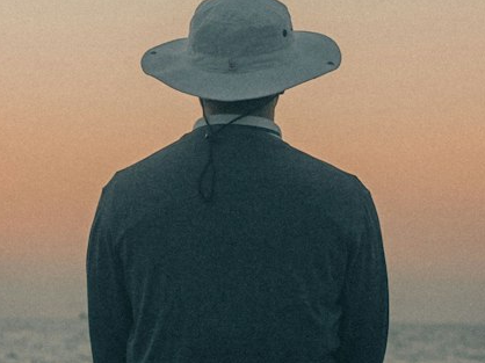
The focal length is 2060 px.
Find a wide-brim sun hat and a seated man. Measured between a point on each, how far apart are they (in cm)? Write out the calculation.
Wide-brim sun hat: pixel (241, 51), depth ≈ 399.1 cm
Seated man: pixel (238, 260), depth ≈ 374.1 cm
Difference across the image ≈ 39.0 cm
Depth difference = 399.1 - 374.1 = 25.0 cm
Straight-line distance = sqrt(difference across the image^2 + depth difference^2) = sqrt(39.0^2 + 25.0^2) = 46.3 cm
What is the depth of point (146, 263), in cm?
377.6
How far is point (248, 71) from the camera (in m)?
3.95
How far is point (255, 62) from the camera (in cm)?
397.8
